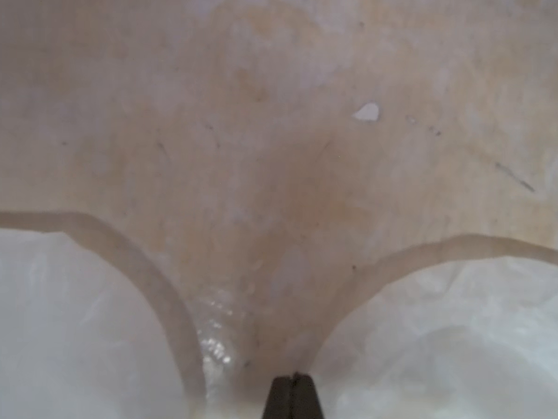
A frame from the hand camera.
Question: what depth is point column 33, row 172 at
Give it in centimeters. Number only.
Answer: 10.4

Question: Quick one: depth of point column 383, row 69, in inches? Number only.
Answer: 3.7

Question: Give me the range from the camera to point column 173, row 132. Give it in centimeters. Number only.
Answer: 10.0

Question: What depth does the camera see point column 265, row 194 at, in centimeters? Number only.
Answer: 9.9

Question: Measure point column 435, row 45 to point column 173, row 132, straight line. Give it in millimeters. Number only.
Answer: 83

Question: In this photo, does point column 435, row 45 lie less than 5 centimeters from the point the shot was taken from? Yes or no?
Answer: no

